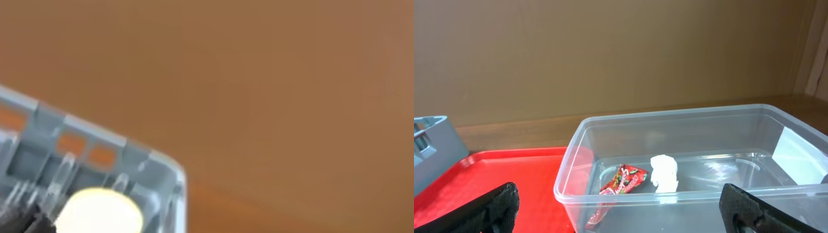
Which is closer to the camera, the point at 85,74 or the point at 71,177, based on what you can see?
the point at 71,177

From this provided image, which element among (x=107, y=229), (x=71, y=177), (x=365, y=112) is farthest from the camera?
(x=365, y=112)

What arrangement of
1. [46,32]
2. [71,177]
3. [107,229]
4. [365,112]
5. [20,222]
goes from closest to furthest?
[20,222] < [107,229] < [71,177] < [46,32] < [365,112]

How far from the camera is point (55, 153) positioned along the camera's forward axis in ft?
1.631

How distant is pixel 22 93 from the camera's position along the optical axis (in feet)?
2.095

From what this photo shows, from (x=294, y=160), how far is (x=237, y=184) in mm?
95

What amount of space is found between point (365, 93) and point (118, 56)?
370mm

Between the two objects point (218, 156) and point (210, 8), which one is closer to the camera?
point (210, 8)

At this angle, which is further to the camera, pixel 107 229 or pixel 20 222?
pixel 107 229

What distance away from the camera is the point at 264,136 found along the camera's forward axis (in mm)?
698

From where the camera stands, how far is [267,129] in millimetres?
694

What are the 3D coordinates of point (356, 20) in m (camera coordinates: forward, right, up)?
(0.635, 0.220, 0.140)

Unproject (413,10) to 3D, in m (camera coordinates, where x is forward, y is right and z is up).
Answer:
(0.635, 0.308, 0.157)

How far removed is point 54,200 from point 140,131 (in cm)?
19.5

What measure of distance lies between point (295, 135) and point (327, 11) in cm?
19.7

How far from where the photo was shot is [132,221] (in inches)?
14.22

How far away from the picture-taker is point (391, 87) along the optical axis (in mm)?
684

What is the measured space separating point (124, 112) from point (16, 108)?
19.8 cm

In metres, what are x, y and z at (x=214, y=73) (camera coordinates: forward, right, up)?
(0.650, 0.012, 0.061)

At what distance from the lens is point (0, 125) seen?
1.594 feet

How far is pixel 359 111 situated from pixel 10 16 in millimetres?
509

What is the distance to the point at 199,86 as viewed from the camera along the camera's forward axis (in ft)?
2.151

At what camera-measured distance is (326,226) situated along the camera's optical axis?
0.780 meters
